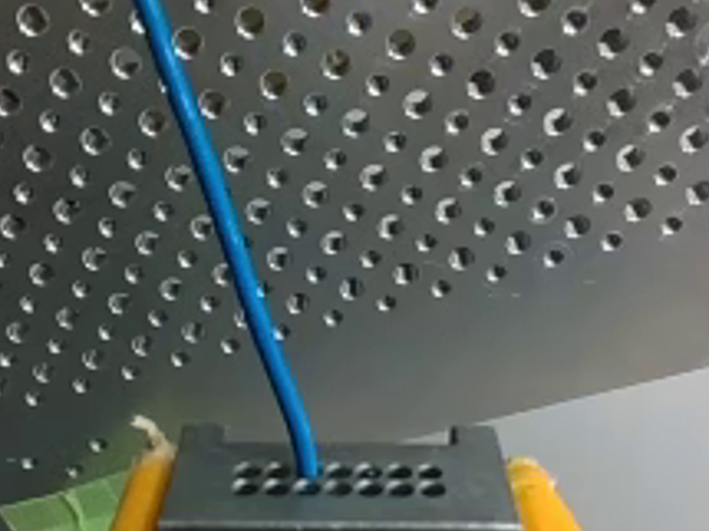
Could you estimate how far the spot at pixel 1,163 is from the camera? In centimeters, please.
Looks like 31.9 cm.
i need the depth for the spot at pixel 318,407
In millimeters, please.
383 mm from the camera.
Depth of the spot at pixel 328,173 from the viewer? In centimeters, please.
Somewhere near 32.7 cm.
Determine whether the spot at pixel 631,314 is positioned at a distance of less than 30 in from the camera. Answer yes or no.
yes
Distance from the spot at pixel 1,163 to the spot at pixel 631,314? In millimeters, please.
225 mm
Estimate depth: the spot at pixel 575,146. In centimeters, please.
32.6 cm, roughly.
